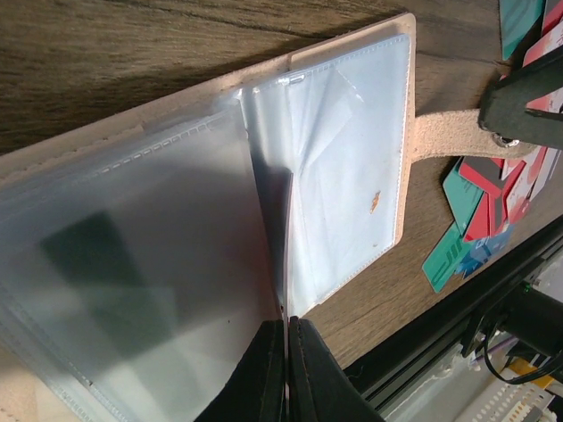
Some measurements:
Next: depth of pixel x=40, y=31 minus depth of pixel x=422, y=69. -76 mm
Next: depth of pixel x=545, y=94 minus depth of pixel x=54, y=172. 50 mm
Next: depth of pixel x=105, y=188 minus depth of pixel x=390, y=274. -131 mm
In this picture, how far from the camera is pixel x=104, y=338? 81 mm
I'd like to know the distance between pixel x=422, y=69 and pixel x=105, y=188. 126 mm
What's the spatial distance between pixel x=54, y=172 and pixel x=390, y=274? 175 mm
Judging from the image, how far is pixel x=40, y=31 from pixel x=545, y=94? 141 mm
